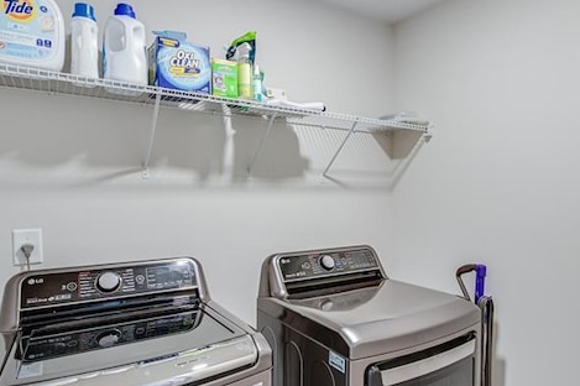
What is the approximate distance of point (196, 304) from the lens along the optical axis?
4.63 feet

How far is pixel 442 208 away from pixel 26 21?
1.89 meters

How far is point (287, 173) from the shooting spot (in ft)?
6.57

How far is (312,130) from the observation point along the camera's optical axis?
207cm

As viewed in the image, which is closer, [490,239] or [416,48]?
[490,239]

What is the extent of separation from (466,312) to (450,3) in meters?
1.59

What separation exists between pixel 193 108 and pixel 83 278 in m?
0.79

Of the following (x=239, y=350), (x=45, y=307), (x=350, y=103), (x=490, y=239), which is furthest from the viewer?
(x=350, y=103)

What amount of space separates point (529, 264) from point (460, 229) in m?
0.37

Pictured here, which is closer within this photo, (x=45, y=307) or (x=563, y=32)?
(x=45, y=307)

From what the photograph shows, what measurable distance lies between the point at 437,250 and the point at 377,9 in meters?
1.38

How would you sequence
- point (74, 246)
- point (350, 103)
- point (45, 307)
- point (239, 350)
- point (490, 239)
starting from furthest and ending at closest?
point (350, 103) > point (490, 239) > point (74, 246) > point (45, 307) > point (239, 350)

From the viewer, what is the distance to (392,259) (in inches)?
93.4

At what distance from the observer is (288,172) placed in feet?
6.58

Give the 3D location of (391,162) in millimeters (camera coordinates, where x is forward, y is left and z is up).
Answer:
(2367, -625, 185)

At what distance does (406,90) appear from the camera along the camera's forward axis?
7.54ft

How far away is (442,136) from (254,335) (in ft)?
4.96

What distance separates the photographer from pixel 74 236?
59.9 inches

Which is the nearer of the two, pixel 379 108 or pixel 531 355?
pixel 531 355

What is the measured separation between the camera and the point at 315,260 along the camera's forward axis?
67.4 inches

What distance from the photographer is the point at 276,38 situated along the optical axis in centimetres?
198

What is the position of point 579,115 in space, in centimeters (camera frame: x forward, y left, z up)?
(150, -116, 31)

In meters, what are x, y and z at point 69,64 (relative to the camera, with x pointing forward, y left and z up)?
(1.47, 0.79, 0.46)
